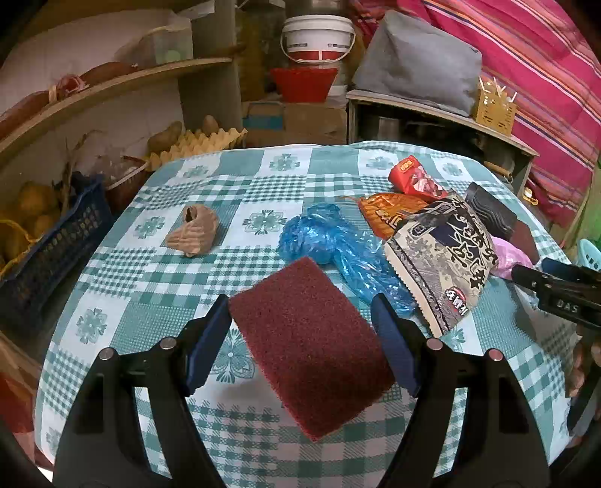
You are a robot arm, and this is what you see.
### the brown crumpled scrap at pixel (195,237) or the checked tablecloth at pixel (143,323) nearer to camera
the checked tablecloth

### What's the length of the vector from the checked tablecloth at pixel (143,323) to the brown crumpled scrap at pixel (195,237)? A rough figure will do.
approx. 0.10 meters

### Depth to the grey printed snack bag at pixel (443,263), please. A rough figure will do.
approx. 0.15 meters

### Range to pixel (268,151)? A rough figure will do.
approx. 0.37 meters

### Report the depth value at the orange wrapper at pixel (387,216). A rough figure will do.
approx. 0.22 meters

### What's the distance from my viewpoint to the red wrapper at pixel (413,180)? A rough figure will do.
approx. 0.27 meters

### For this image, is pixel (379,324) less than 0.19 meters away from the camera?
yes

